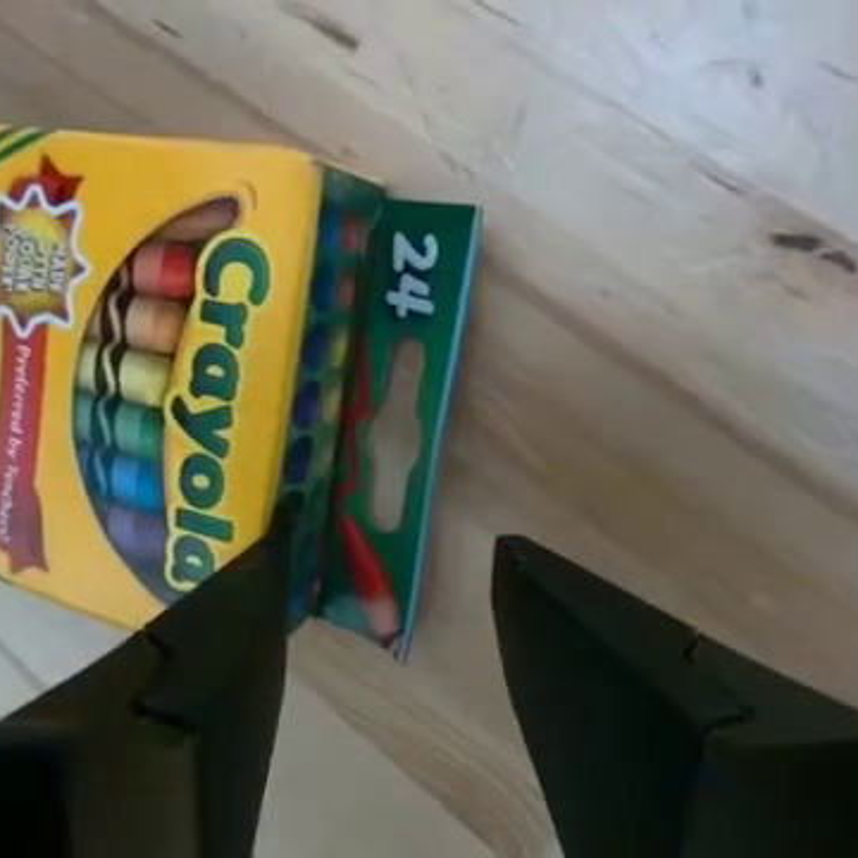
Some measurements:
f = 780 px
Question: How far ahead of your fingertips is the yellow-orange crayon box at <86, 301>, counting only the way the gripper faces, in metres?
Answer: 0.017 m

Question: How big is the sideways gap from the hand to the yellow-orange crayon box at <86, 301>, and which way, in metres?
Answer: 0.044 m left

